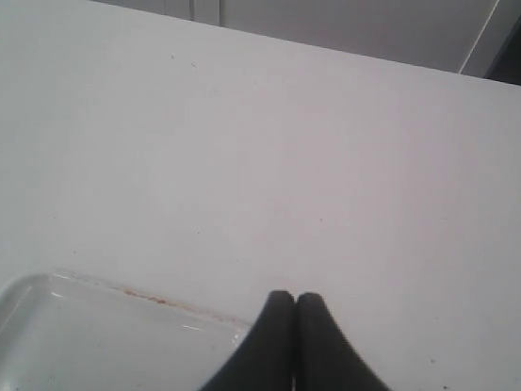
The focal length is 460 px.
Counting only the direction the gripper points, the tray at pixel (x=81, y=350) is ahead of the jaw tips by 16.5 cm.
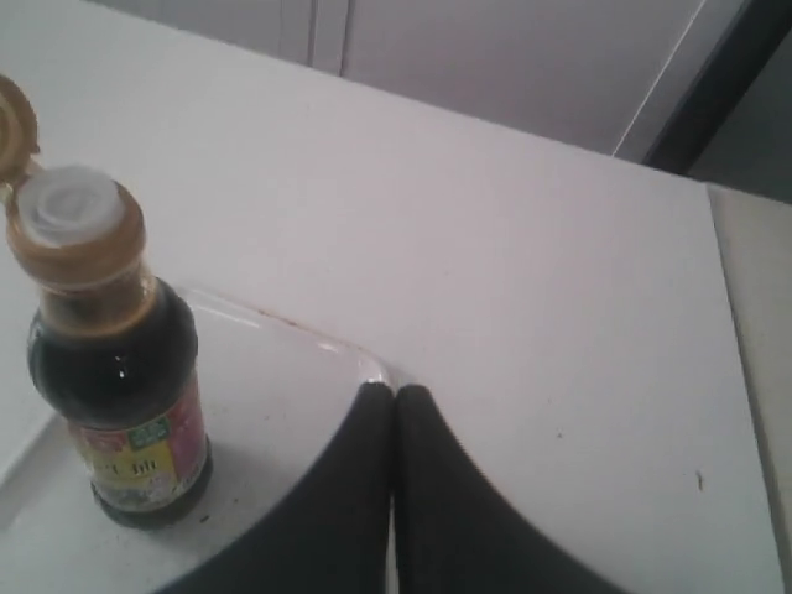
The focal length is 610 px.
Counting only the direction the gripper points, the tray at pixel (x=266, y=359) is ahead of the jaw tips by 29.4 cm.
